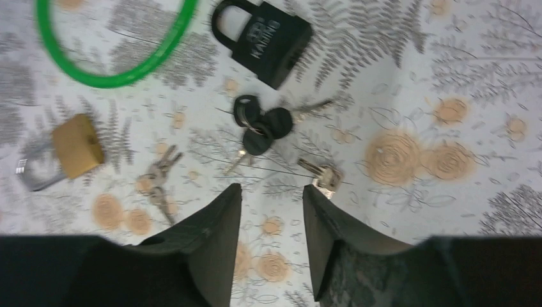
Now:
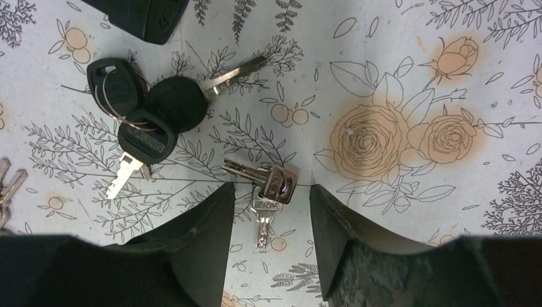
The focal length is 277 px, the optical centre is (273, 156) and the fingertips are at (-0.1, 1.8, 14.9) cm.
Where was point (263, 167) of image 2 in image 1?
[322, 167]
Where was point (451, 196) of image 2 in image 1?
[452, 205]
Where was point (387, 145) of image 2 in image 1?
[405, 162]
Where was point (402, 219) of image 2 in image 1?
[416, 218]
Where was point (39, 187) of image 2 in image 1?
[186, 164]
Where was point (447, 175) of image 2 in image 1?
[448, 188]
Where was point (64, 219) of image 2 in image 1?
[194, 186]
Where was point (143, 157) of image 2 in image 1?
[252, 151]
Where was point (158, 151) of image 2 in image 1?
[262, 149]
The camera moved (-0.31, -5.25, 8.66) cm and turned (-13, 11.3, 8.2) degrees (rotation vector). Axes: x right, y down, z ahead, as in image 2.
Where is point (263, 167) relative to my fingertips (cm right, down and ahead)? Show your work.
In image 1: (322, 167)
Lens distortion: small
With the camera's turn undone = (322, 167) rotated by (13, -11.3, -8.2) degrees = (264, 101)
Disparity in y = 101 - 167 = -66 px
Pixels from centre = 101 - 156 = -55 px
Depth = (focal length * move down - pixels from centre * move ahead) / disparity = (277 * (-5.25) - (-55) * 8.66) / (-66) = (-1454.25 - (-476.3)) / (-66) = -977.95 / (-66) = 14.8 cm
Right of the camera = (x - centre x) * depth / focal length = (263 - 273) * 14.8 / 277 = -0.5 cm
Down from the camera = (y - centre y) * depth / focal length = (167 - 156) * 14.8 / 277 = 0.6 cm
Offset = (right, down, depth) - fingertips = (-0.5, 0.6, 14.8) - (-0.1, 1.8, 14.9) = (-0.4, -1.2, -0.1) cm
Is that point where the fingertips would close? maybe
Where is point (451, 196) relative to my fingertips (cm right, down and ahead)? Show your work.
In image 1: (452, 205)
Lens distortion: small
With the camera's turn undone = (452, 205) rotated by (13, -11.3, -8.2) degrees = (382, 120)
Disparity in y = 120 - 196 = -76 px
Pixels from centre = 120 - 156 = -36 px
Depth = (focal length * move down - pixels from centre * move ahead) / disparity = (277 * (-5.25) - (-36) * 8.66) / (-76) = (-1454.25 - (-311.76)) / (-76) = -1142.49 / (-76) = 15.0 cm
Right of the camera = (x - centre x) * depth / focal length = (451 - 273) * 15.0 / 277 = 9.6 cm
Down from the camera = (y - centre y) * depth / focal length = (196 - 156) * 15.0 / 277 = 2.2 cm
Offset = (right, down, depth) - fingertips = (9.6, 2.2, 15.0) - (-0.1, 1.8, 14.9) = (9.7, 0.4, 0.1) cm
Is that point where the fingertips would close? no
